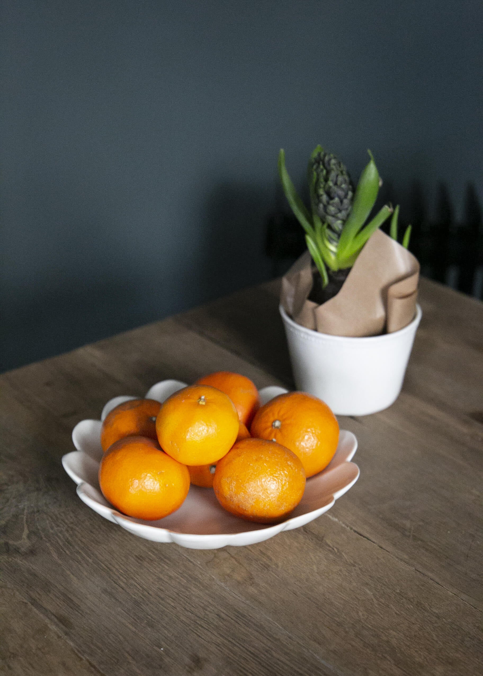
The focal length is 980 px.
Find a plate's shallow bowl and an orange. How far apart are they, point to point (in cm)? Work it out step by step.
Plate's shallow bowl: at (202, 501), depth ≈ 73.8 cm
Orange: at (142, 478), depth ≈ 68.2 cm
Offset across the image ≈ 4.7 cm
Depth offset = 73.8 − 68.2 = 5.6 cm
Total distance = √(offset across the image² + depth offset²) = √(4.7² + 5.6²) = 7.3 cm
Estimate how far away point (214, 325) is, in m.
1.048
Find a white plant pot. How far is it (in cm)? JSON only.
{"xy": [350, 365], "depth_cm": 84.9}
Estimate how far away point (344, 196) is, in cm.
81.6
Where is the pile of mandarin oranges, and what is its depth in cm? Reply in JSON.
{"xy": [214, 448], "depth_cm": 69.4}
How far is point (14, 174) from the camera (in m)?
1.125
